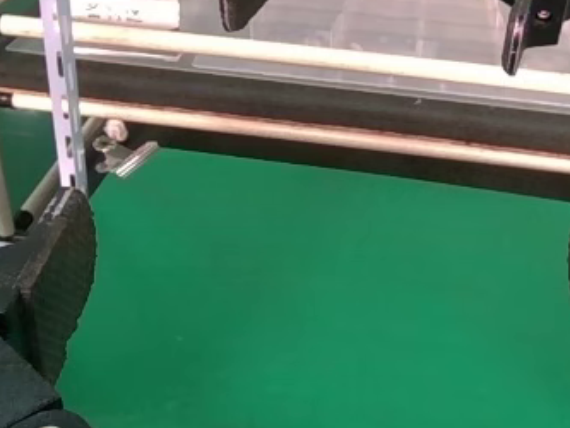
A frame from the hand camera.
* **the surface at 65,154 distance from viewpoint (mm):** 785
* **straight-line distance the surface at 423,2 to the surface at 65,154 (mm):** 726
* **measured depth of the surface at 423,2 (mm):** 1253
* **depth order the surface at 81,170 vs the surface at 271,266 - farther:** surface at 81,170
